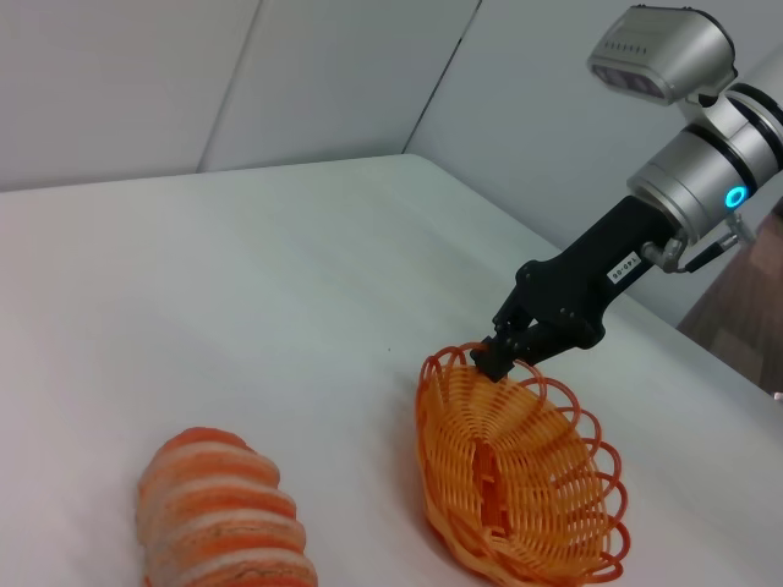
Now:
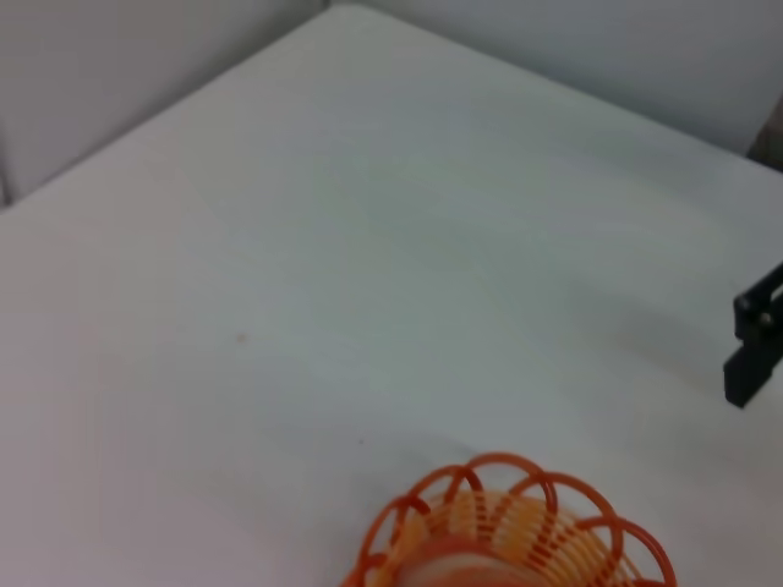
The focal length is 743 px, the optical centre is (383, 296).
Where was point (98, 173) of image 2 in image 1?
[260, 179]
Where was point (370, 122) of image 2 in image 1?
[428, 217]
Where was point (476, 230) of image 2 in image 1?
[487, 292]
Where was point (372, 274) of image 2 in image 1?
[418, 287]
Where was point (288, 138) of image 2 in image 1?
[375, 206]
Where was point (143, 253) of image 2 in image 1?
[283, 225]
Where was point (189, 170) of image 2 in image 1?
[313, 198]
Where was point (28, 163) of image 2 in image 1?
[224, 157]
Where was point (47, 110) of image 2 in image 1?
[248, 131]
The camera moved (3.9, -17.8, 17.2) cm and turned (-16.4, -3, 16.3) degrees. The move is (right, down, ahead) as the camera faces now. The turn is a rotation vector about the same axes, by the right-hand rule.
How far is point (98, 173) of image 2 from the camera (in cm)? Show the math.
In image 1: (260, 179)
Lens distortion: small
With the camera's turn undone = (260, 179) rotated by (16.4, 3, -16.3) degrees = (229, -12)
Shift in y = -12 − 173 = -185 px
Pixels from centre = -12 − 296 = -308 px
Depth = (focal length × move down − pixels from centre × move ahead) / shift = (743 × (-17.8) − (-308) × 17.2) / (-185) = (-13225.4 − (-5297.6)) / (-185) = -7927.8 / (-185) = 42.9 cm
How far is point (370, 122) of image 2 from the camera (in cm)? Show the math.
In image 1: (428, 217)
Lens distortion: small
With the camera's turn undone = (428, 217) rotated by (16.4, 3, -16.3) degrees = (414, -26)
Shift in y = -26 − 122 = -148 px
Pixels from centre = -26 − 296 = -322 px
Depth = (focal length × move down − pixels from centre × move ahead) / shift = (743 × (-17.8) − (-322) × 17.2) / (-148) = (-13225.4 − (-5538.4)) / (-148) = -7687 / (-148) = 51.9 cm
